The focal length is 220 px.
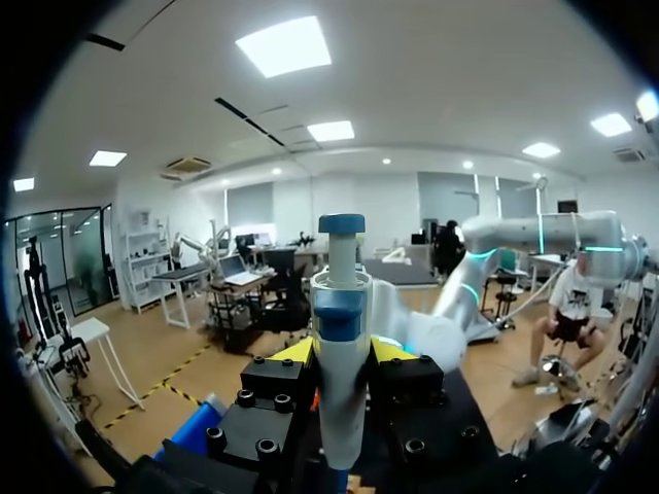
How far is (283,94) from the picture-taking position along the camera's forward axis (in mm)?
1687

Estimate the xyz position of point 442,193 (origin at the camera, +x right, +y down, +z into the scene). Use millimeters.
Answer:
(2543, -1577, 4856)

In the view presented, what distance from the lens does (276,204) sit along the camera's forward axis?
17.791 ft

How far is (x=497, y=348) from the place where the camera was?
66.62 inches

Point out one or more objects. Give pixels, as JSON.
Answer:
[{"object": "pipette", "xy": [339, 310]}]

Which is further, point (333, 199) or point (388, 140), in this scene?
point (333, 199)

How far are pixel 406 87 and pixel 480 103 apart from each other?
0.91 m

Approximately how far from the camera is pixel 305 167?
4356mm

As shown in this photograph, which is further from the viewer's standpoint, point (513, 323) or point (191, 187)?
point (191, 187)

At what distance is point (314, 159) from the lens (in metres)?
3.80

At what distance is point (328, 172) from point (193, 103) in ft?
12.64

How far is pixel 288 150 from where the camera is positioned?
11.433ft

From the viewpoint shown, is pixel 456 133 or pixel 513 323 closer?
pixel 513 323

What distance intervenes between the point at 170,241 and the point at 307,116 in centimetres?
393.4

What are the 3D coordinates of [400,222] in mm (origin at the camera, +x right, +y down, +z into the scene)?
(1441, -828, 5058)

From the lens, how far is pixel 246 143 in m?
2.82

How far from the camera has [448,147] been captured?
3161mm

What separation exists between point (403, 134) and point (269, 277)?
2.79m
